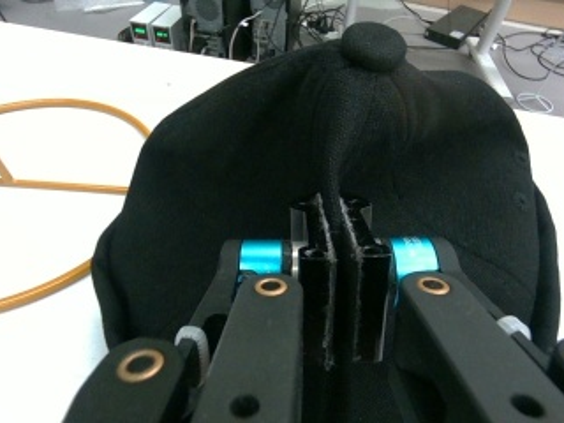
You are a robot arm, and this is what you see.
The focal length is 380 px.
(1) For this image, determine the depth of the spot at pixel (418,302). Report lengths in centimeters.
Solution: 6.6 cm
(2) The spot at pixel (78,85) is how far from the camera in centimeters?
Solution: 27.9 cm
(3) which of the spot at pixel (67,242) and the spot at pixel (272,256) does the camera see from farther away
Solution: the spot at pixel (67,242)
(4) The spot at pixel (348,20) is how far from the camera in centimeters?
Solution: 159.1 cm
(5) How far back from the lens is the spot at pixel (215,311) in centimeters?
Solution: 7.2 cm
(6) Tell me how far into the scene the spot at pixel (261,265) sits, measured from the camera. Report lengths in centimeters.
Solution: 8.4 cm
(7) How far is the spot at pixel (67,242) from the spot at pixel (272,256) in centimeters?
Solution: 14.4 cm
